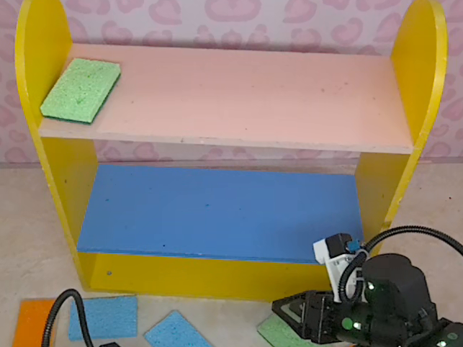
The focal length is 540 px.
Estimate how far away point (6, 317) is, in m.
0.993
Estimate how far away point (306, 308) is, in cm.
72.1
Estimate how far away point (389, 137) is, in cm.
70.1
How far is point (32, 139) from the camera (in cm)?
72.3
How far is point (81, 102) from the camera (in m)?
0.709
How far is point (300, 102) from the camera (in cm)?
74.2
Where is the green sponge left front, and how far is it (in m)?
(82, 91), 0.727 m
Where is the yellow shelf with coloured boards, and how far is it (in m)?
(145, 69), 1.034 m
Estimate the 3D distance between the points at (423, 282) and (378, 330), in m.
0.090
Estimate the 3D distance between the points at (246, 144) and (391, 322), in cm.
28.7
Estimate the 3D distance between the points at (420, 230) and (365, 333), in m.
0.157
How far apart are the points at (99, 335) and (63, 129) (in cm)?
40.6
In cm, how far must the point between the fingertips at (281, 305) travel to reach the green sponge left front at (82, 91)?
41.9
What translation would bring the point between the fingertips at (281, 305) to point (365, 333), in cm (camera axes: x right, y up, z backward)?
9.0, -1.6, 11.3
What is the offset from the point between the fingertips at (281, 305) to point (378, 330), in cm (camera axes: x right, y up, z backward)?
9.9, -0.6, 13.6
